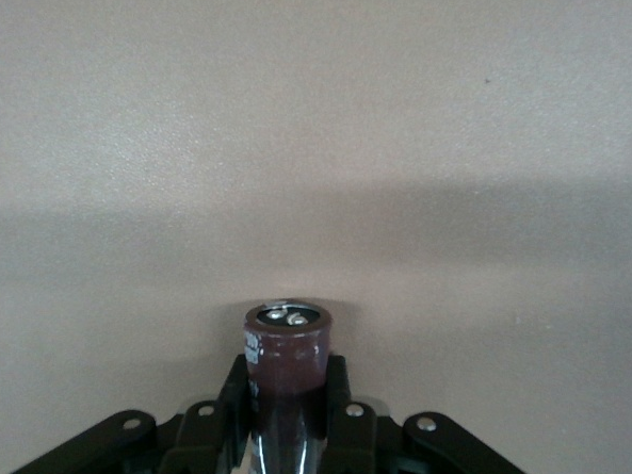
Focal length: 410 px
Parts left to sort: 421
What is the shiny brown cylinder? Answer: An electrolytic capacitor
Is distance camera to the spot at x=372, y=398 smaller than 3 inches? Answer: No
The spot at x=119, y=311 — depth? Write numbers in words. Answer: Six inches
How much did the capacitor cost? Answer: Can't tell from the photo
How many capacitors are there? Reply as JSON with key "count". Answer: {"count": 1}
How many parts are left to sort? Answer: There are 421 parts left to sort.
